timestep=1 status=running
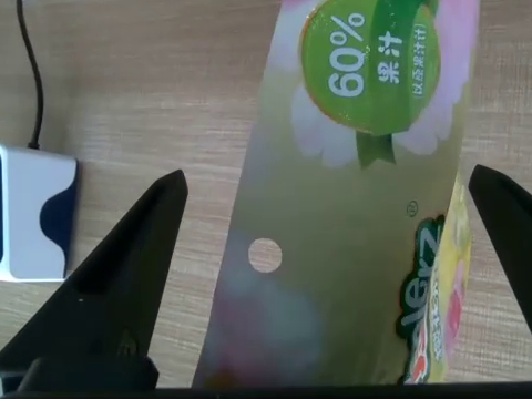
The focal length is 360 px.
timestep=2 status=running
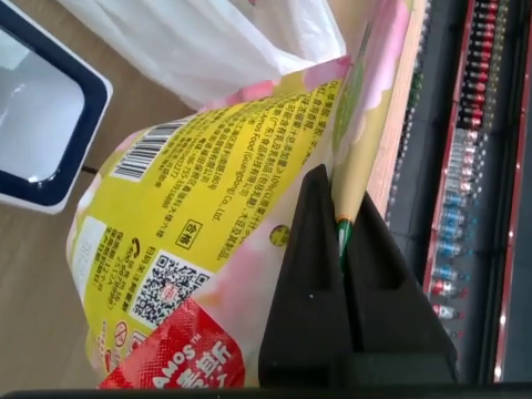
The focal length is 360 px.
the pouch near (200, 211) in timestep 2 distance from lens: 119 mm
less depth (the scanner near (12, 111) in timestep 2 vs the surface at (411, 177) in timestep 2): the scanner near (12, 111) in timestep 2
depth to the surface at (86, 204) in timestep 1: 330 mm
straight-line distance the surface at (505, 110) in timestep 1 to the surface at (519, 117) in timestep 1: 9 mm
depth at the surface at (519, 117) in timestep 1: 209 mm
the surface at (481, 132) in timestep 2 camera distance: 1713 mm
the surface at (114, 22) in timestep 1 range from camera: 332 mm
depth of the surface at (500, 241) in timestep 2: 1572 mm
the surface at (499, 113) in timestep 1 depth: 213 mm
